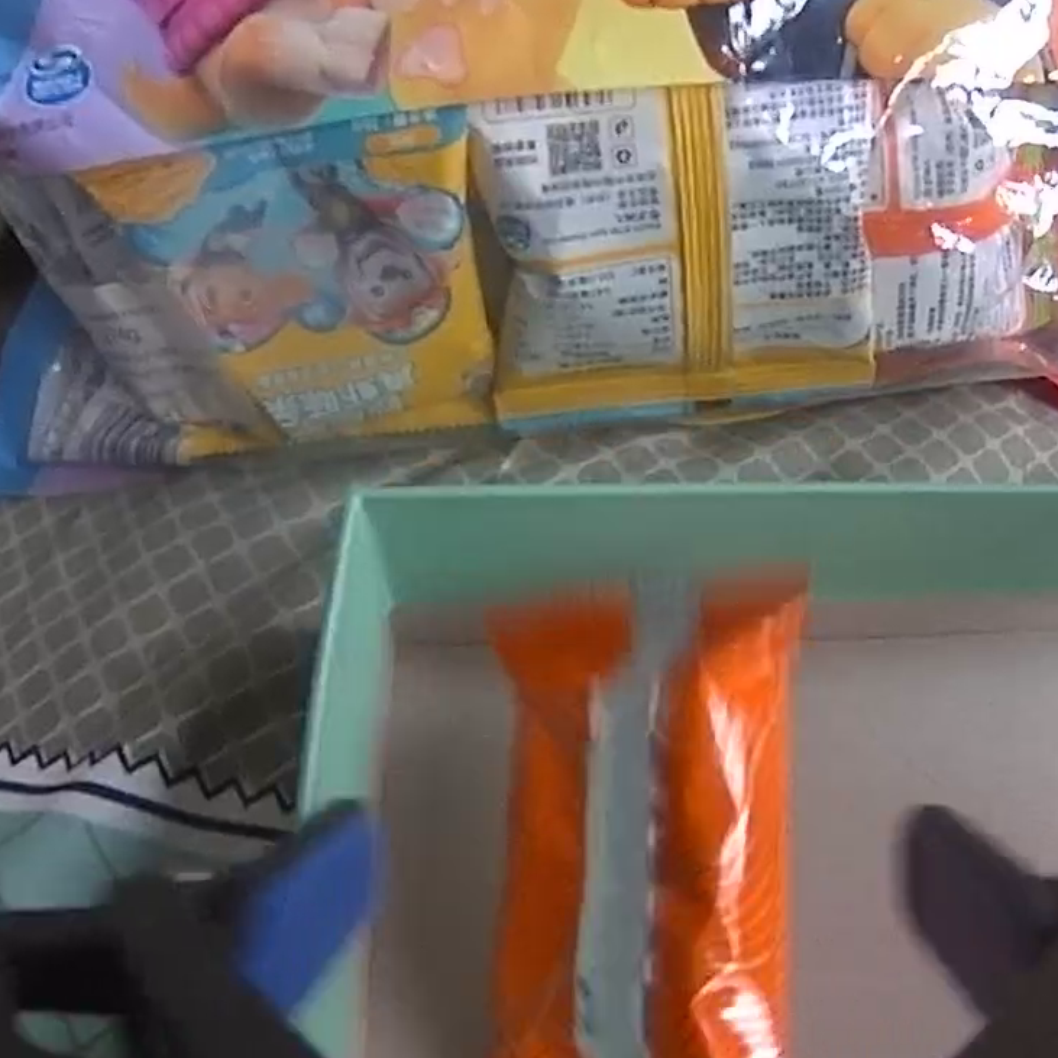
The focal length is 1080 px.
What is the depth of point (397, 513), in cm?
22.0
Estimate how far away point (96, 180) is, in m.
0.230
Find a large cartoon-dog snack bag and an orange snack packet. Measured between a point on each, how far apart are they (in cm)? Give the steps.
Large cartoon-dog snack bag: pixel (476, 65), depth ≈ 22.1 cm
Orange snack packet: pixel (724, 831), depth ≈ 20.9 cm
Offset across the image ≈ 17.2 cm
Depth offset = 22.1 − 20.9 = 1.2 cm
Total distance = √(offset across the image² + depth offset²) = √(17.2² + 1.2²) = 17.2 cm
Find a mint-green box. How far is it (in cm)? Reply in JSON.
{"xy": [1057, 533], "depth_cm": 23.4}
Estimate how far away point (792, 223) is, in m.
0.253
